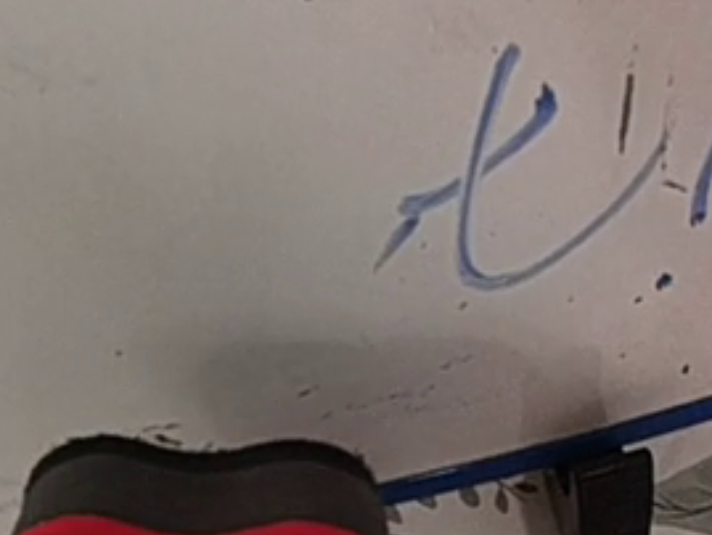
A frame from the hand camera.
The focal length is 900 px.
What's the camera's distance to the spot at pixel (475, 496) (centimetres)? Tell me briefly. Relative to the camera, the spot at pixel (475, 496) sits at a depth of 17.0 centimetres.
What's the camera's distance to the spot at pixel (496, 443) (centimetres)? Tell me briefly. Relative to the camera, the spot at pixel (496, 443) sits at a depth of 16.2 centimetres.
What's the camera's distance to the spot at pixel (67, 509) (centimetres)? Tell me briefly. Relative to the camera, the spot at pixel (67, 509) sits at a depth of 7.6 centimetres.
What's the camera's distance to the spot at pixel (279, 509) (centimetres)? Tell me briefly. Relative to the camera, the spot at pixel (279, 509) sits at a depth of 8.0 centimetres.
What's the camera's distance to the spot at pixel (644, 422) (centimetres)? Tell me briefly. Relative to the camera, the spot at pixel (644, 422) sits at a depth of 16.8 centimetres.
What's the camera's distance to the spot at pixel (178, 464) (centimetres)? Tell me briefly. Relative to the camera, the spot at pixel (178, 464) sits at a depth of 8.6 centimetres.
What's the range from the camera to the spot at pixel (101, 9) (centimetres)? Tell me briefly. The spot at pixel (101, 9) is at a depth of 10.0 centimetres.
